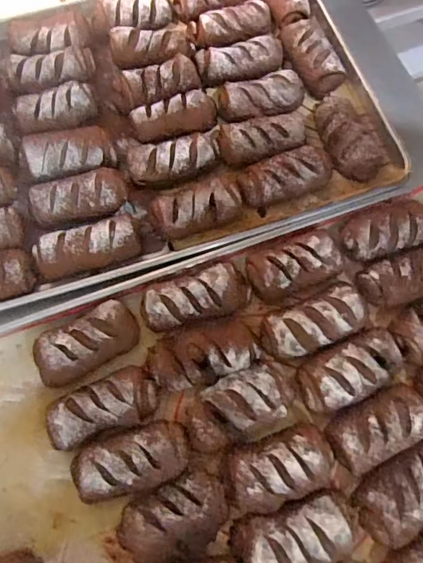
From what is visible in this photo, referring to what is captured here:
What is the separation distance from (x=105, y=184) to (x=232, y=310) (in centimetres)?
20.5

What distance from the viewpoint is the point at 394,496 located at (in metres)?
0.52

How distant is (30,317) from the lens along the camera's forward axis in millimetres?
545

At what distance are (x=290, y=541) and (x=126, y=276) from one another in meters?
0.30

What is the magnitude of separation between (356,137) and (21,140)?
1.345 ft

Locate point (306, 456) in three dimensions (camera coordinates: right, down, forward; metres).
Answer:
(0.089, 0.163, 0.511)

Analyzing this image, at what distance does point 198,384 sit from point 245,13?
473 millimetres

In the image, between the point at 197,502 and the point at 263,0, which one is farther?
the point at 263,0

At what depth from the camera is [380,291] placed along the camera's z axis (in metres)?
0.57

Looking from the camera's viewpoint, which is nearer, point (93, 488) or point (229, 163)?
point (93, 488)

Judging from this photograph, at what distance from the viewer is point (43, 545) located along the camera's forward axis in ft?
1.63

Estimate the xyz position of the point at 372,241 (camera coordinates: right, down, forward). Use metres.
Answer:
(0.181, -0.048, 0.572)

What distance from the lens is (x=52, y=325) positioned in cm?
55.2

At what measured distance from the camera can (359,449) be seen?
52.0 cm

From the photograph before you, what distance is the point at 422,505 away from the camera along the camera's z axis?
51.8cm

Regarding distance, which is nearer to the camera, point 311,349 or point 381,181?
point 311,349

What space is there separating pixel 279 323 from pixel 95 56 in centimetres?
42.3

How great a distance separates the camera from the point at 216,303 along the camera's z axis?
0.54 metres

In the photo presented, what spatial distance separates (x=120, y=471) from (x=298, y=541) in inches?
6.85

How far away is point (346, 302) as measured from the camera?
54.7 centimetres

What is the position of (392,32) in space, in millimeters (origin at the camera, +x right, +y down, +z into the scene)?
(441, -608, 1163)
